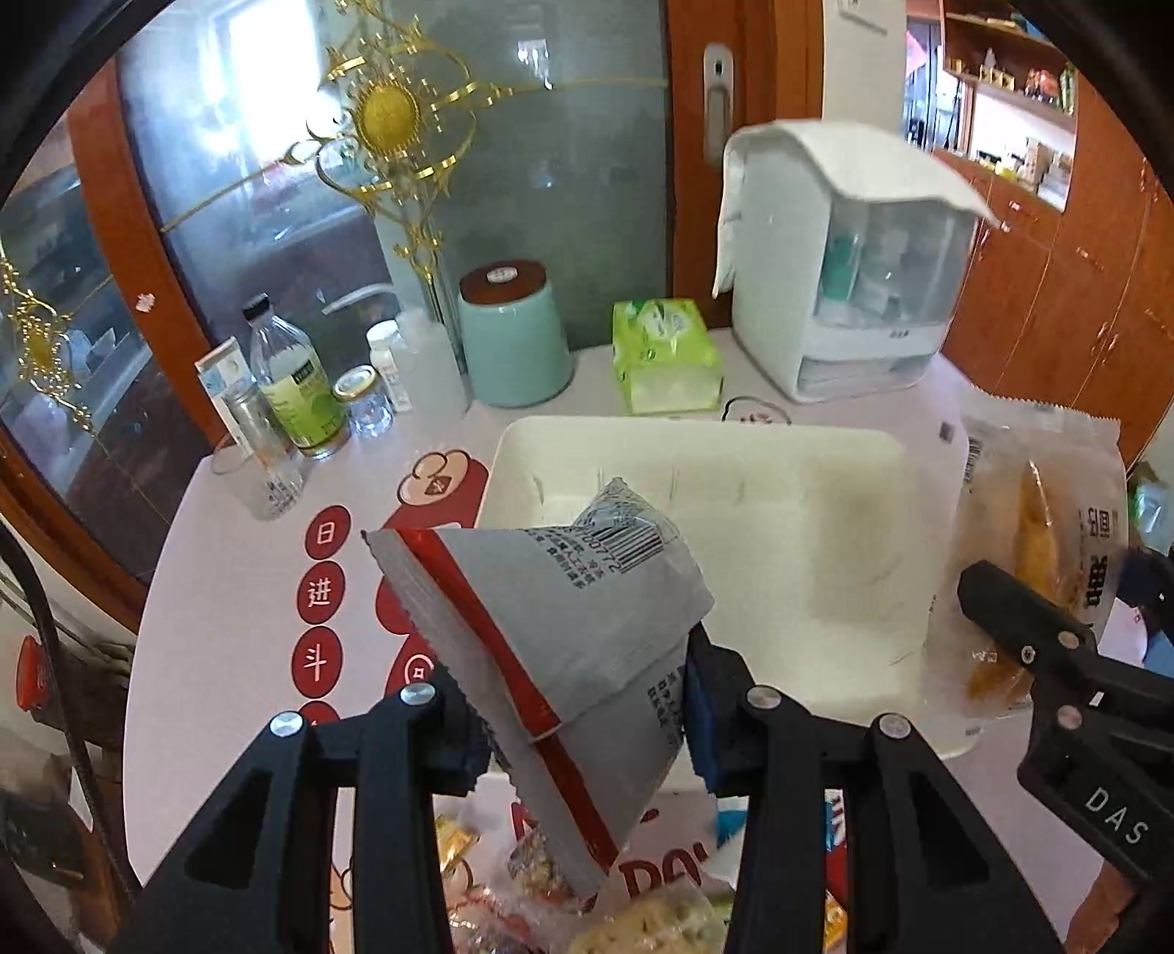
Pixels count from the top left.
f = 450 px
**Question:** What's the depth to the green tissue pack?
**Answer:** Approx. 41.0 cm.

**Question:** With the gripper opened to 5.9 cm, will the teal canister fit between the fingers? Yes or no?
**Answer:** No.

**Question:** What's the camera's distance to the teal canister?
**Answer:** Approx. 43.6 cm.

